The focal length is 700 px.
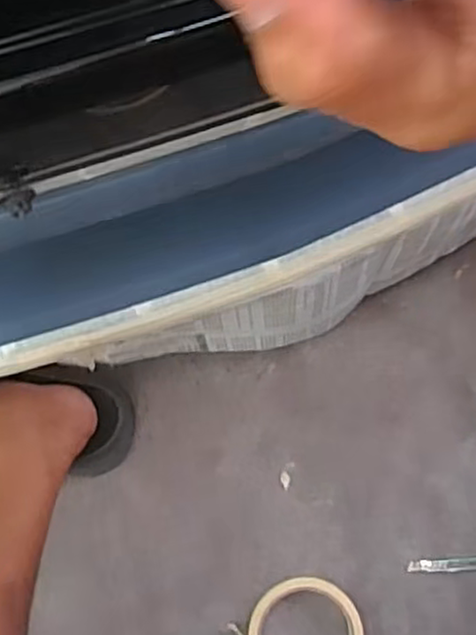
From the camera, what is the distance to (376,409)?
2.170 feet

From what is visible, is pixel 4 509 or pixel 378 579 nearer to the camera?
pixel 4 509

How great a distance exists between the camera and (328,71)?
0.388 feet

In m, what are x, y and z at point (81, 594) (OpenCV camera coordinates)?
(-0.139, 0.247, 0.629)

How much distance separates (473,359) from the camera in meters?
0.68

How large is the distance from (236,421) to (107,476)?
13.1cm

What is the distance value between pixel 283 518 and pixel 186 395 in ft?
0.48

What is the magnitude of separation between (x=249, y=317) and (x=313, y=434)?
0.16 meters

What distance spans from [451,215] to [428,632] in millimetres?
365

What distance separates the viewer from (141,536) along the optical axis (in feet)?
2.12

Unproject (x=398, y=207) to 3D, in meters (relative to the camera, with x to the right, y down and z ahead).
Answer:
(0.114, -0.077, 0.499)

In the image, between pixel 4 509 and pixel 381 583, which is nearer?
pixel 4 509

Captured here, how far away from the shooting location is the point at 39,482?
557 mm

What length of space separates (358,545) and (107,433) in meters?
0.25

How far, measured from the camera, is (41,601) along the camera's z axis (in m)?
0.63

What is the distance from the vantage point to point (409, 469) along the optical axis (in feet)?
2.14

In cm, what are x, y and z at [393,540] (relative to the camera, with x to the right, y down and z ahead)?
(14.1, 20.3, 63.9)

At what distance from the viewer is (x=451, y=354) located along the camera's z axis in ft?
2.22

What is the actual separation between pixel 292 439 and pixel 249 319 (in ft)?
0.49

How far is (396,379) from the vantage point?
665mm

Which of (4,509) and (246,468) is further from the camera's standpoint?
(246,468)
